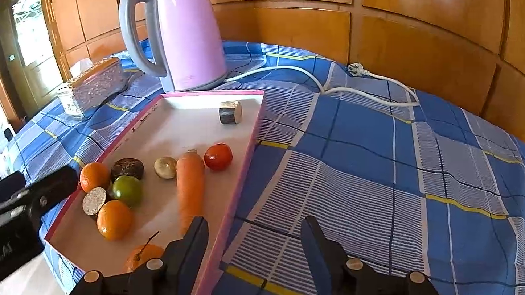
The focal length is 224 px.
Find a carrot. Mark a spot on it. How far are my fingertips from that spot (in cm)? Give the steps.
Where the fingertips would meet: at (256, 222), depth ≈ 12.9 cm
Carrot: at (189, 184), depth ≈ 20.1 cm
Ahead = object depth - fingertip depth = 20.1 - 12.9 = 7.2 cm
Right of the fingertips ≈ -6.1 cm
Down from the fingertips ≈ -1.5 cm
Straight-line distance = √(ahead² + right² + down²) = √(7.2² + (-6.1)² + (-1.5)²) = 9.6 cm
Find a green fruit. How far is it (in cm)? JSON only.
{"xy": [127, 190], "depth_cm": 19.9}
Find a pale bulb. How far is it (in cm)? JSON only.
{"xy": [164, 166], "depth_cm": 22.9}
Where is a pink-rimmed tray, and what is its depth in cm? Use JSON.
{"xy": [246, 158], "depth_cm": 21.6}
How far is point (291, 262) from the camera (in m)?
0.166
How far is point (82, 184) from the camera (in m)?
0.197
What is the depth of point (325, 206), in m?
0.206
